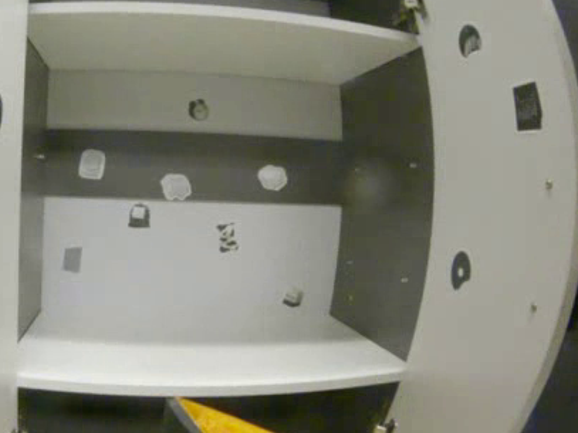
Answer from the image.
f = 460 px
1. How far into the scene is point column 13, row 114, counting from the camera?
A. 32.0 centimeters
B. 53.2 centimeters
A
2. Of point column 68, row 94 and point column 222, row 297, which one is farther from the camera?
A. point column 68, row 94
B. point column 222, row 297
B
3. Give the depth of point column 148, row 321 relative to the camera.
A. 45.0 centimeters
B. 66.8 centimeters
B
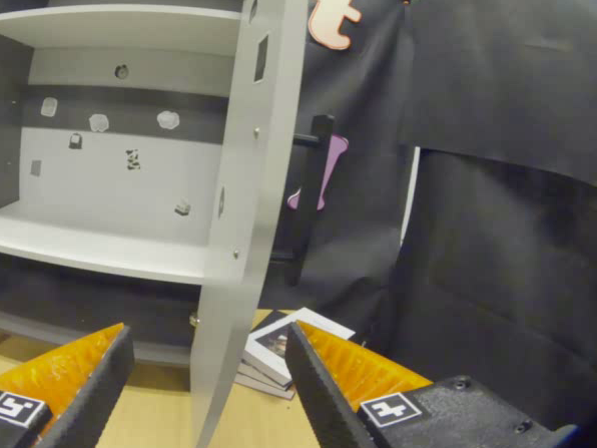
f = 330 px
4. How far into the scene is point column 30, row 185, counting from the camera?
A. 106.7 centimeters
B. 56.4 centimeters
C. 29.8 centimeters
B
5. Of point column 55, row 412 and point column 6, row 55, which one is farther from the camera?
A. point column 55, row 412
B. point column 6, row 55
B
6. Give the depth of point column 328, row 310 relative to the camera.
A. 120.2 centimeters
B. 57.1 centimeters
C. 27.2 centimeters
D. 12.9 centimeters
A
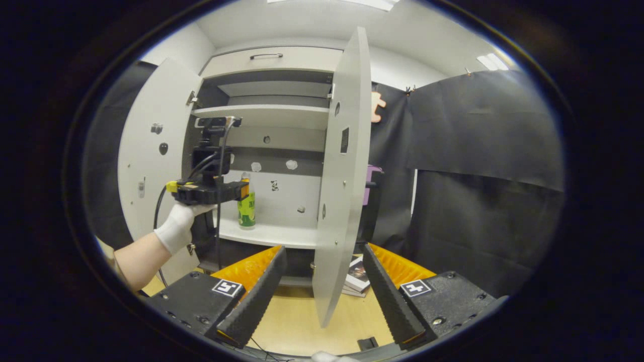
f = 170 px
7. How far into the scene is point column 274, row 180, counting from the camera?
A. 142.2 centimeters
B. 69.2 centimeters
B
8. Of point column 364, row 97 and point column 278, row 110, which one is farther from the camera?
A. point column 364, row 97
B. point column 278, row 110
B
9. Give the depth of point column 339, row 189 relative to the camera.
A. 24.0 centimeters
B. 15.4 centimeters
A
